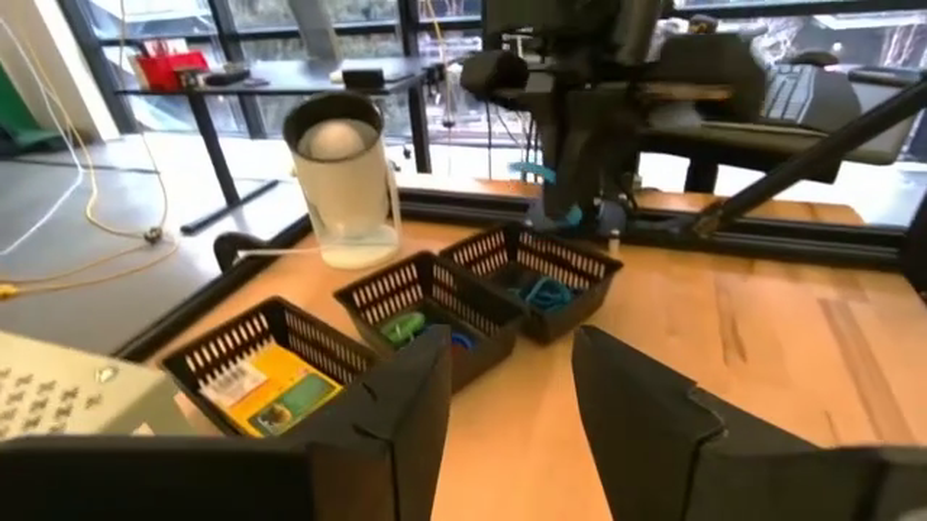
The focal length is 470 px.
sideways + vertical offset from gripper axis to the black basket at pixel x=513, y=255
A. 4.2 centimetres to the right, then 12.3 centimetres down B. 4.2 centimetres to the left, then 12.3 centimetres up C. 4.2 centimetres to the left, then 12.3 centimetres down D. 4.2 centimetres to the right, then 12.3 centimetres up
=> A. 4.2 centimetres to the right, then 12.3 centimetres down
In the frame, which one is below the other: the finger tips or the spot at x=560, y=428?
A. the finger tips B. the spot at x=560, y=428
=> B. the spot at x=560, y=428
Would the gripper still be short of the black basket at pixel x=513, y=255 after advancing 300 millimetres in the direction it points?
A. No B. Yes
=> B. Yes
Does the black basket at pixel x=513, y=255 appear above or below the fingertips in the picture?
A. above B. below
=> A. above
